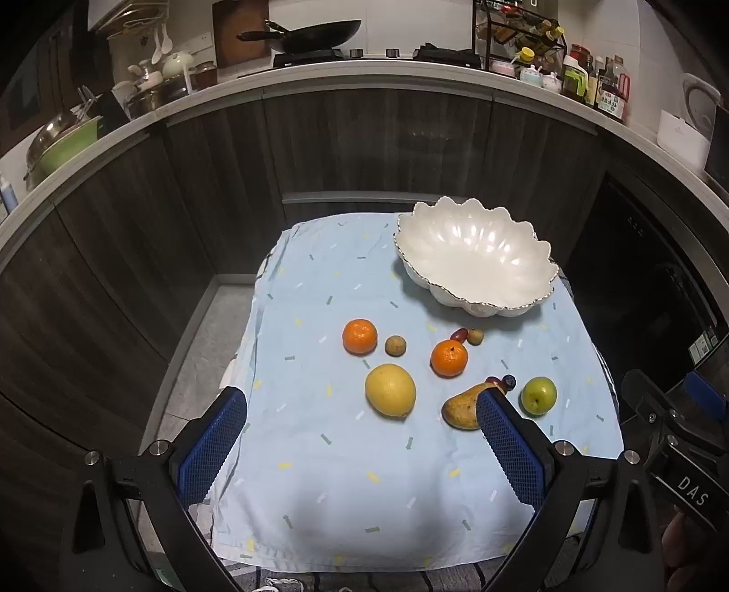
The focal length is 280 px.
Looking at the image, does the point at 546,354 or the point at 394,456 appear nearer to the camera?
the point at 394,456

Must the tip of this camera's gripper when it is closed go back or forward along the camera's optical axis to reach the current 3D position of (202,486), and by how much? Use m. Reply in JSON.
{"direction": "back", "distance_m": 0.067}

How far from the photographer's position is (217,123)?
58.0 cm

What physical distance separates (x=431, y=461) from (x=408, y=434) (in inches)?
1.64

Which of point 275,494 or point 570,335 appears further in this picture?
point 570,335

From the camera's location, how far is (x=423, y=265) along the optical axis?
463 millimetres

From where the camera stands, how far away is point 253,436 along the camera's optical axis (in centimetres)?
29.0

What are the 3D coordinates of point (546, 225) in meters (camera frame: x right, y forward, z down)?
(0.611, 0.746, -0.277)

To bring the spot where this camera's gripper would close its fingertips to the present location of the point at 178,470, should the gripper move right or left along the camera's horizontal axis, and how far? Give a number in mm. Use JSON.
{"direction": "left", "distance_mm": 50}

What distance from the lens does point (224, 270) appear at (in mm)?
1047

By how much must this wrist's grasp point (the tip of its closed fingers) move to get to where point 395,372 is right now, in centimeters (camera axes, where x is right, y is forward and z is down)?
(3.7, 16.6, 3.3)

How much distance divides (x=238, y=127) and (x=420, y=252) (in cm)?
60.9

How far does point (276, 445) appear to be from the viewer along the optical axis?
0.935 ft

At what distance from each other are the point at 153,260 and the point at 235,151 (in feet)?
1.363

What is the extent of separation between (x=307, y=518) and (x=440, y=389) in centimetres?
22.0

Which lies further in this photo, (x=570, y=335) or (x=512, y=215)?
(x=512, y=215)

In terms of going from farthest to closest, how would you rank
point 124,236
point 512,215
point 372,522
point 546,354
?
point 512,215
point 124,236
point 546,354
point 372,522

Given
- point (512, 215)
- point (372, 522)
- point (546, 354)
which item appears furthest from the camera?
point (512, 215)

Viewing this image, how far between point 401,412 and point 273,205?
29.57 inches

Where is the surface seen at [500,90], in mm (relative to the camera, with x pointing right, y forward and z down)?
(341, 465, -537)

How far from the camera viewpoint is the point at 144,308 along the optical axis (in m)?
0.662

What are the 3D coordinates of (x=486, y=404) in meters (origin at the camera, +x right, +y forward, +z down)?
(0.049, 0.097, 0.037)

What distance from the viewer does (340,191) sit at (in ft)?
2.491

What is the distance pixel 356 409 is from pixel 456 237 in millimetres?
373

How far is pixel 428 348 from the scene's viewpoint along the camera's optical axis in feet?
1.217

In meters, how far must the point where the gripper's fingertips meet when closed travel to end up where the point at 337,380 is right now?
0.220

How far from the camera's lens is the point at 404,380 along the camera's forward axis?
0.292m
